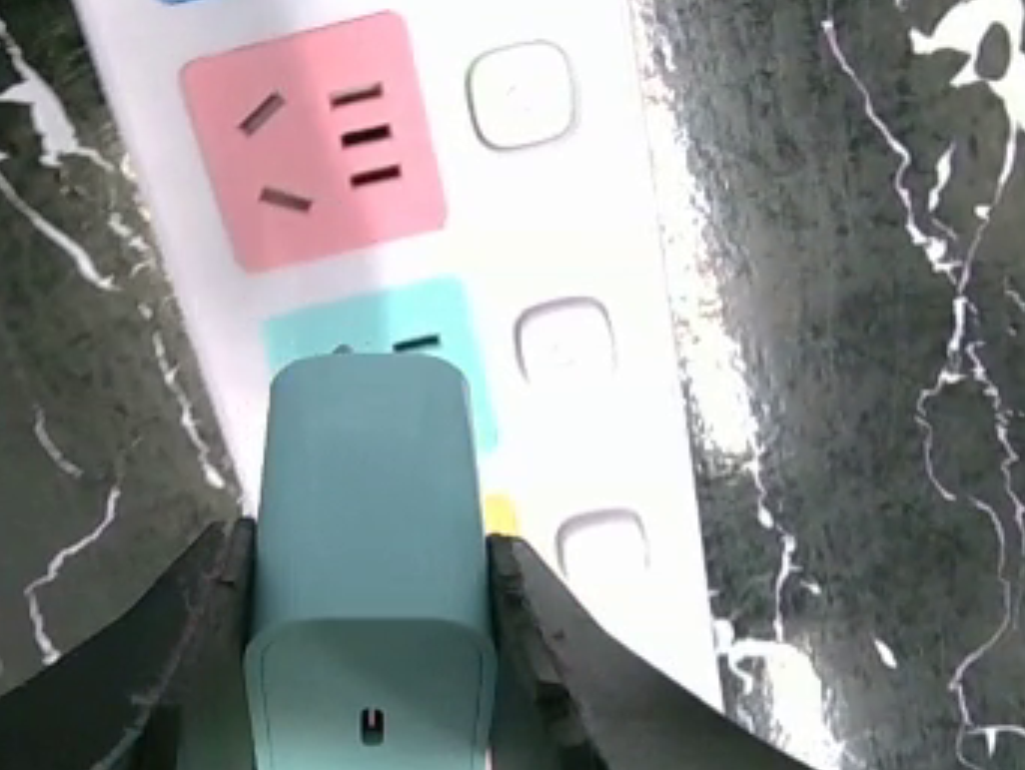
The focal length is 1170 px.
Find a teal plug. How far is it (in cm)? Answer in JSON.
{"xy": [370, 618], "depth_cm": 12.3}
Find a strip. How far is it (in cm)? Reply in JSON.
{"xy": [466, 4], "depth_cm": 16.6}
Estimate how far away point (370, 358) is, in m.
0.15
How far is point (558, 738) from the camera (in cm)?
9.4
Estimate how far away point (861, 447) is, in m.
0.24
